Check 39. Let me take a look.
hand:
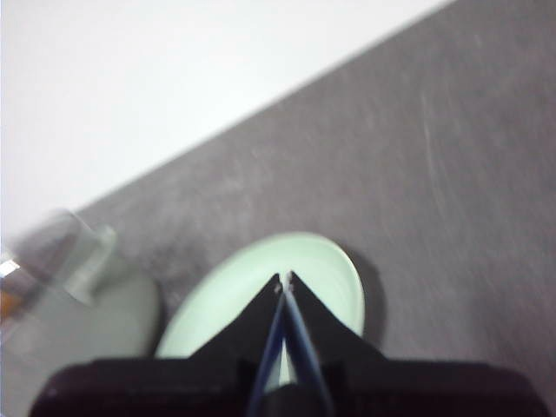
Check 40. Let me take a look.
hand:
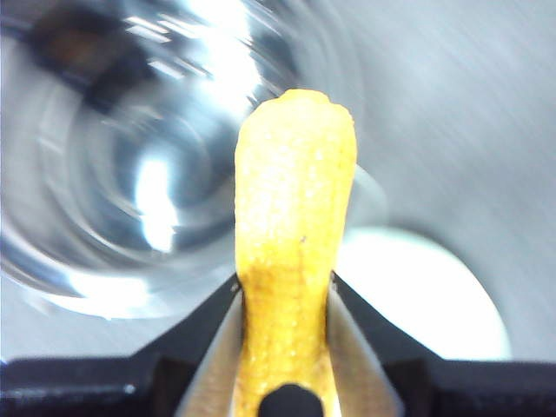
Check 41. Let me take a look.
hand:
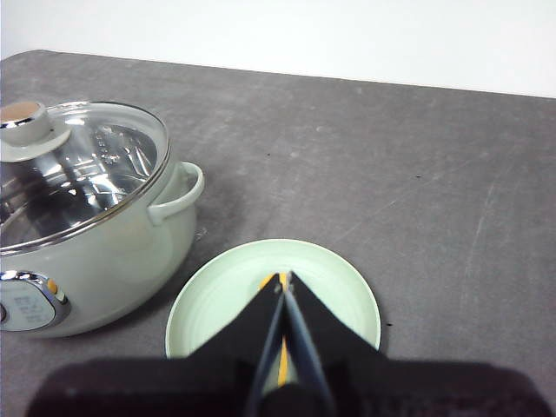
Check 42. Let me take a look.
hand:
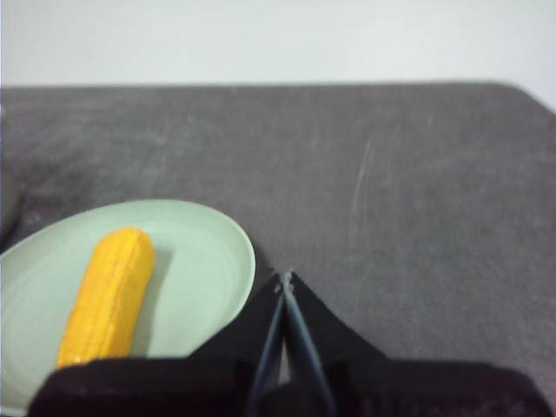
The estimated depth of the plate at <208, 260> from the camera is 31.6 centimeters.
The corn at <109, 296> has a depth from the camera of 24.2 centimeters.
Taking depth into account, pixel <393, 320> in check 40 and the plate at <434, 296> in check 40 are 4.1 centimeters apart.
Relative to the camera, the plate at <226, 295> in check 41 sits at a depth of 41.2 centimeters.
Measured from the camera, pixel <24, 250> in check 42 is 30.9 centimeters away.
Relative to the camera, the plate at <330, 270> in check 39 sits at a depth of 33.6 centimeters.
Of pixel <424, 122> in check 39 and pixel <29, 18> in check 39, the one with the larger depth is pixel <29, 18> in check 39.
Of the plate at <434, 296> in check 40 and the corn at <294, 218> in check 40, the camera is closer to the corn.
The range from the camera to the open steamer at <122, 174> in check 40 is 31.0 centimeters.
